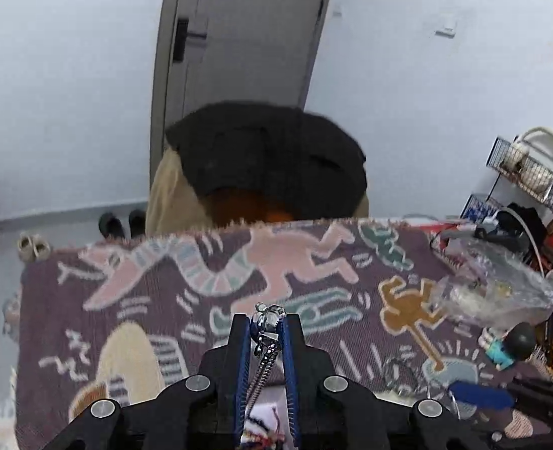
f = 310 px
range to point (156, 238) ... 44.3 cm
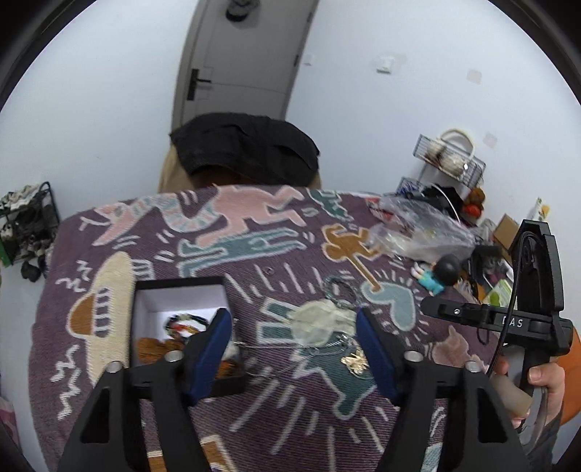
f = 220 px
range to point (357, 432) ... 17.4 cm
